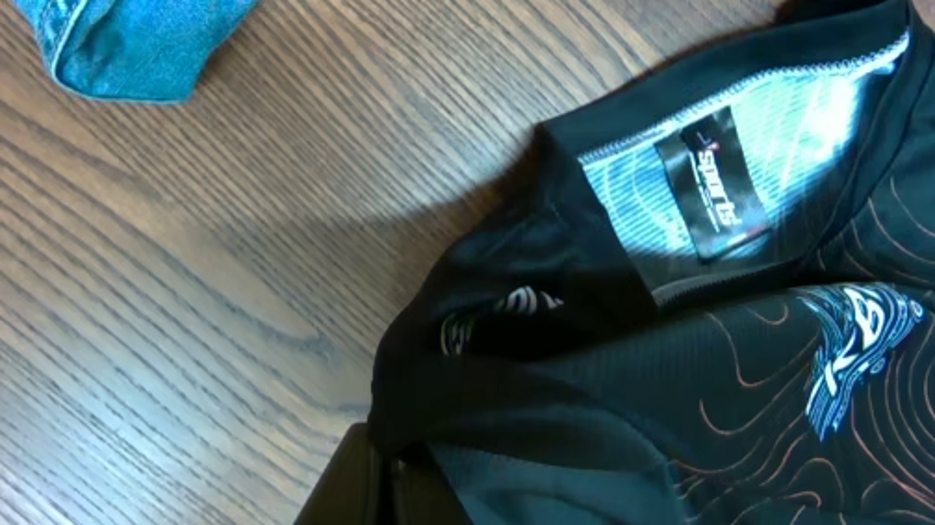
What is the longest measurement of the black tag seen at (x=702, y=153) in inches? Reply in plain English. Probably 2.0 inches.
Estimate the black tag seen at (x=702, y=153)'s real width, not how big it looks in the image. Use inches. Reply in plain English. Around 1.1 inches across.
